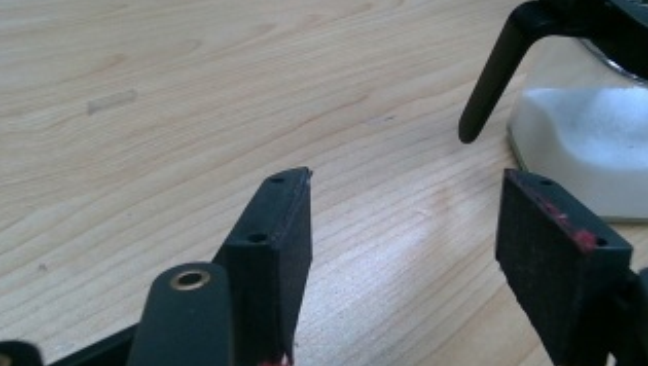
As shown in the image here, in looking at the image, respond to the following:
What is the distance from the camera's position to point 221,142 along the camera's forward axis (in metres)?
0.200

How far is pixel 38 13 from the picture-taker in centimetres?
27.1

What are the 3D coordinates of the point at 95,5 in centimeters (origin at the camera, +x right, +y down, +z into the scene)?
(-14.0, -11.0, 28.6)

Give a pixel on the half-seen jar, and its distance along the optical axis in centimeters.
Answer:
(624, 153), 15.8 centimeters

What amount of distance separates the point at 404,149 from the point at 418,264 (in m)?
0.066

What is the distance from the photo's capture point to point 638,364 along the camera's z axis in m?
0.060

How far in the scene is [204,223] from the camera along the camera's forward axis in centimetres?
16.6

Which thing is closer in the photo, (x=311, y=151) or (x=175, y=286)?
(x=175, y=286)

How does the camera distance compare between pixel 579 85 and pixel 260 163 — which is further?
pixel 260 163

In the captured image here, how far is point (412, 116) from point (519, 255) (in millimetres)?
147

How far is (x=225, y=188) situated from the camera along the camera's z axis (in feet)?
0.590

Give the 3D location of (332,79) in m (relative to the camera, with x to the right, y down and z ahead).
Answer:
(0.005, -0.057, 0.246)

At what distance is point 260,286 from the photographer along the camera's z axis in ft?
0.241

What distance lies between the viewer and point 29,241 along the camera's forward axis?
0.155 meters

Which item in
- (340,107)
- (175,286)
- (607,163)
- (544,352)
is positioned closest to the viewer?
(175,286)

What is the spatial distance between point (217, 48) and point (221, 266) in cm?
21.1

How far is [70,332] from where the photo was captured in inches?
5.27

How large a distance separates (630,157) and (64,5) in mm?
314
